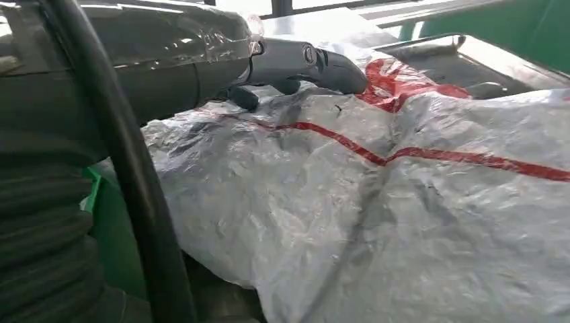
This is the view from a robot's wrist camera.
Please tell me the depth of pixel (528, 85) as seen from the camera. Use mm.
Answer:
247 millimeters
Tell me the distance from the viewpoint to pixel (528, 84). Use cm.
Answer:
24.7 centimeters
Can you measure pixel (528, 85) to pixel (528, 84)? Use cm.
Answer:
0.1 centimeters
